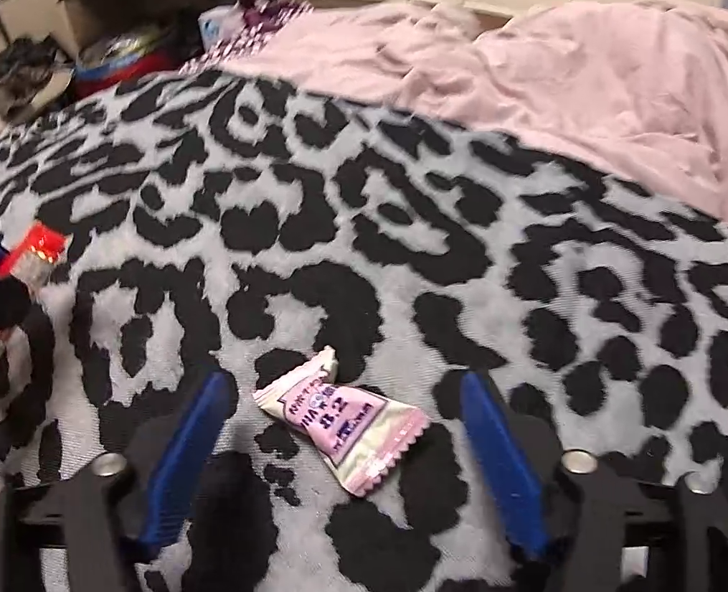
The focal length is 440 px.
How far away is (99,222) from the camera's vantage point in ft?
0.650

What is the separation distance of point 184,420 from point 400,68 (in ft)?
2.108

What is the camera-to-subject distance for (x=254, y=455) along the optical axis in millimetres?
128

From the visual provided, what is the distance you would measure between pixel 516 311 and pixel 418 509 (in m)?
0.080

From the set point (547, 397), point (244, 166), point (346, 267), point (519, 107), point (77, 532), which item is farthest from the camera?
point (519, 107)

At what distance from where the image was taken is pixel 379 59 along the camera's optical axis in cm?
65.0

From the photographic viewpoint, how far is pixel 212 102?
0.870 feet

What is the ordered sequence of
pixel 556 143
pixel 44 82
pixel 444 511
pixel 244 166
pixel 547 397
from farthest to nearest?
pixel 44 82
pixel 556 143
pixel 244 166
pixel 547 397
pixel 444 511

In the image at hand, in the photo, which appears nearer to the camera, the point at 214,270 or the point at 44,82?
the point at 214,270

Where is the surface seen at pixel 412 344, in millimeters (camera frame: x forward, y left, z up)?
(152, -17, -17)

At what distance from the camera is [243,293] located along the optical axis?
0.168 m

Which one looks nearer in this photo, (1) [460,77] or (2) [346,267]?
(2) [346,267]

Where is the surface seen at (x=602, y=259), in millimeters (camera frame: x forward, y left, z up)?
(171, -104, 14)

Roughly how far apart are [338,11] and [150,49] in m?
0.951

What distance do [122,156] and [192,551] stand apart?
0.751 ft

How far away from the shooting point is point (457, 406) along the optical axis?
0.448ft

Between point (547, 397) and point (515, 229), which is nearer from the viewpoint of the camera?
point (547, 397)

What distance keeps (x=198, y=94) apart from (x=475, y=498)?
30.1cm

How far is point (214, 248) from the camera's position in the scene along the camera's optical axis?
7.22 inches

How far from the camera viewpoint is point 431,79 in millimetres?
578

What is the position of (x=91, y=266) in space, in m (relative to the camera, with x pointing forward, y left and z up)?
(0.179, 0.128, 0.012)

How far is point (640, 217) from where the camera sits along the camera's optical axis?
0.187 m

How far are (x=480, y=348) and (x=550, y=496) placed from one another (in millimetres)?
81
